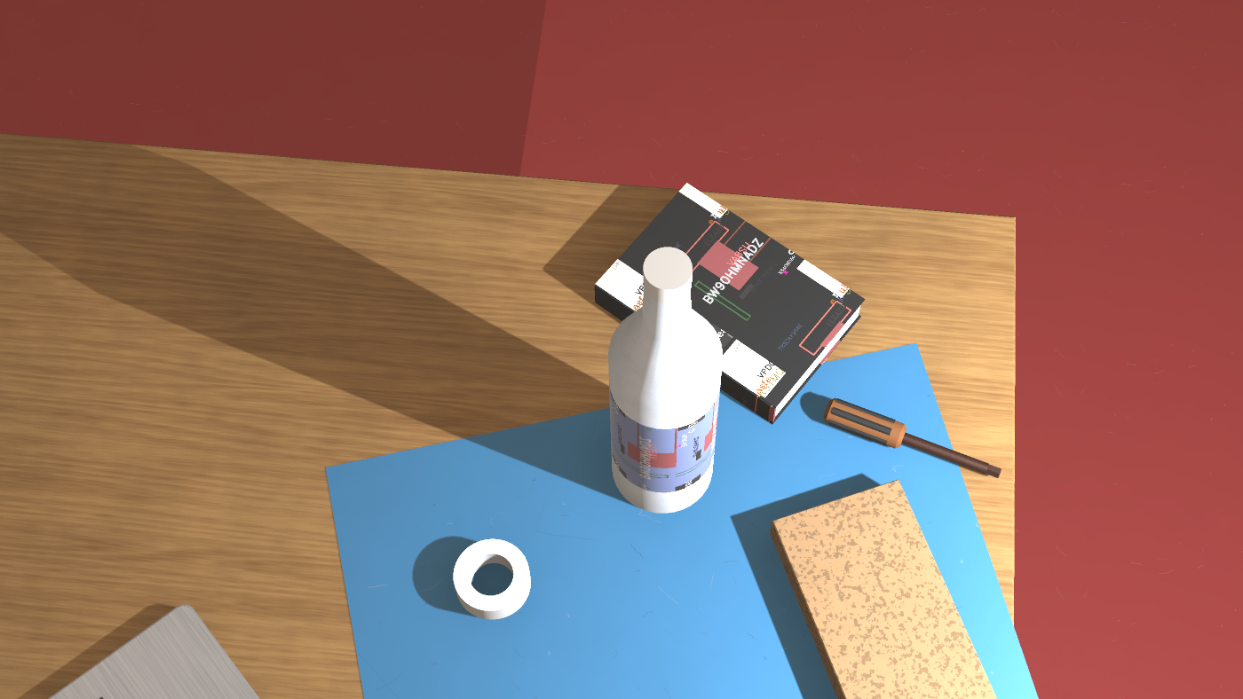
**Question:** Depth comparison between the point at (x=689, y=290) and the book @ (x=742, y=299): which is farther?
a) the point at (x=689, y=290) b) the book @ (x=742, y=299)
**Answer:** b

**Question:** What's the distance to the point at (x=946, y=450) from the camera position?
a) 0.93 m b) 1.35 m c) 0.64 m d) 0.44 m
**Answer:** b

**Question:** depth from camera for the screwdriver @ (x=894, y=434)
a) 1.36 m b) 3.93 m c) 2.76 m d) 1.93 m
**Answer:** a

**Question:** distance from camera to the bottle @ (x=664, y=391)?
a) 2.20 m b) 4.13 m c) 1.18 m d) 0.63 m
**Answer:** c

